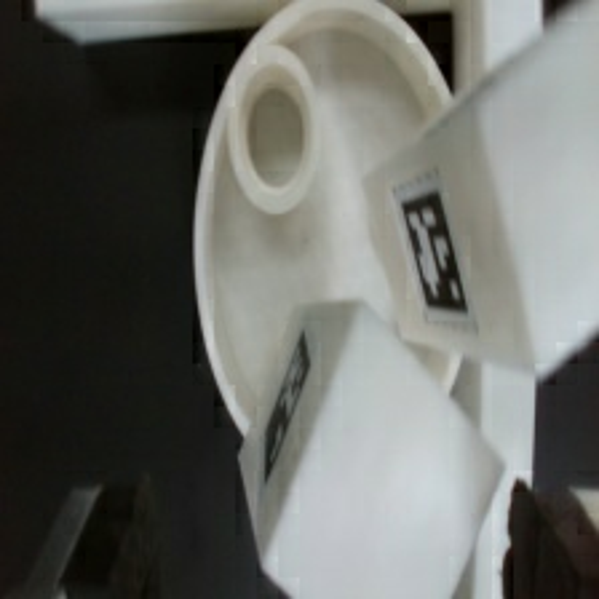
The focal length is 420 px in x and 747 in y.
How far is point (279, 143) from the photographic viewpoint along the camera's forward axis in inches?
6.66

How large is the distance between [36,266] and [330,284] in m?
0.122

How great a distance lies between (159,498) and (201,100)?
9.9 centimetres

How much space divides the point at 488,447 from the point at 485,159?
1.31 inches

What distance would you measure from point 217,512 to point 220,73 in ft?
0.349

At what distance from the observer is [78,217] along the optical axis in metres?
0.175

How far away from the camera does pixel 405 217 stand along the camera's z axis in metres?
0.127

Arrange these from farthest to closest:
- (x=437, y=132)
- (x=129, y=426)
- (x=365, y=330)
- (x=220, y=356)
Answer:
(x=129, y=426) → (x=220, y=356) → (x=437, y=132) → (x=365, y=330)

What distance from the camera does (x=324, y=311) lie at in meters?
0.101

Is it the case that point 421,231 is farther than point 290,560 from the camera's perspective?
Yes

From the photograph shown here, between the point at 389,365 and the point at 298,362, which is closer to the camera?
the point at 389,365

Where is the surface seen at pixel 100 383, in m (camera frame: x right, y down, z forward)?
(-0.087, 0.021, 0.182)

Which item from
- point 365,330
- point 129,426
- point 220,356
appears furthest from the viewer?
point 129,426

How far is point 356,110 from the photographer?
6.58 inches

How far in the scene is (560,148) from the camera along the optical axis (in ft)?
0.285

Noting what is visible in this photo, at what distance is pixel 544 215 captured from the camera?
88mm

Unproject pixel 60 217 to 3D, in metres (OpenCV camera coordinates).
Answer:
(-0.101, -0.018, 0.175)

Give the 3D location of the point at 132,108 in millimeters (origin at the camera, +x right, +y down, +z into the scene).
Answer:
(-70, -43, 173)

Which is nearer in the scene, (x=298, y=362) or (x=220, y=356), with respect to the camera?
(x=298, y=362)

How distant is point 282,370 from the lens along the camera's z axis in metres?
0.128

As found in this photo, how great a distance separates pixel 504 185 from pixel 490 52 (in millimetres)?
71

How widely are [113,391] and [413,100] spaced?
14.2 cm

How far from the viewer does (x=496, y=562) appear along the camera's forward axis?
0.529ft
